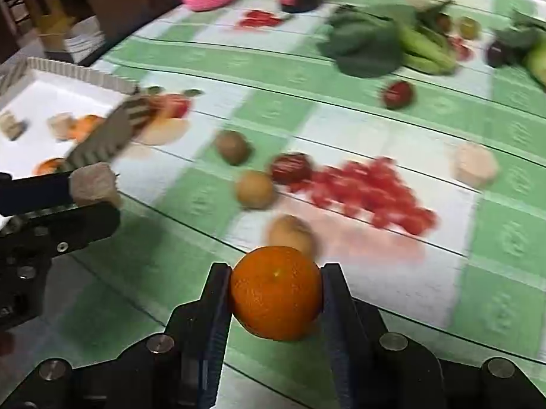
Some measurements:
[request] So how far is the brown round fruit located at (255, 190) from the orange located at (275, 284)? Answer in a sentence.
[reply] Measured in 3D, the distance from the brown round fruit located at (255, 190) to the orange located at (275, 284) is 11.2 centimeters.
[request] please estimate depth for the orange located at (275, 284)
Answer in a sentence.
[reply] The picture puts the orange located at (275, 284) at a depth of 10.3 centimeters.
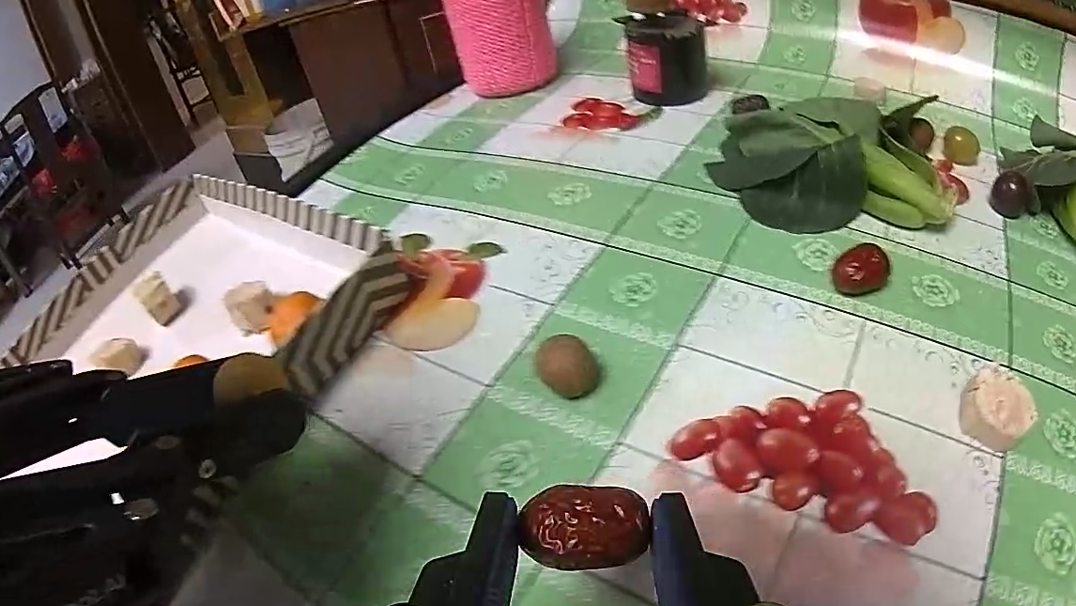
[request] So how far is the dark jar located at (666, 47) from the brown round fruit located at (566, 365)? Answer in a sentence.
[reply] Measured in 3D, the distance from the dark jar located at (666, 47) to the brown round fruit located at (566, 365) is 25.6 centimeters.
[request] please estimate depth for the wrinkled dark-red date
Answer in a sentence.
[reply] The picture puts the wrinkled dark-red date at a depth of 11.4 centimeters.
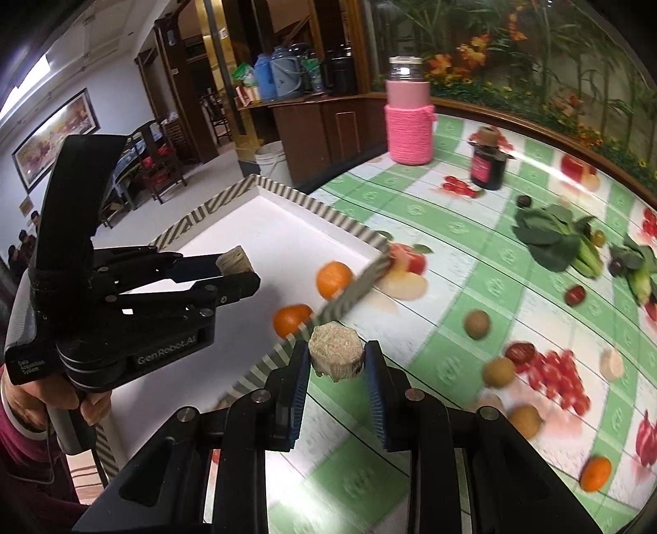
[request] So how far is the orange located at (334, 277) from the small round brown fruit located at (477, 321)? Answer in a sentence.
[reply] Measured in 3D, the distance from the orange located at (334, 277) to the small round brown fruit located at (477, 321) is 11.9 centimeters.
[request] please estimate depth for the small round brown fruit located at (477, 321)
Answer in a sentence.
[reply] The picture puts the small round brown fruit located at (477, 321) at a depth of 16.9 centimeters.
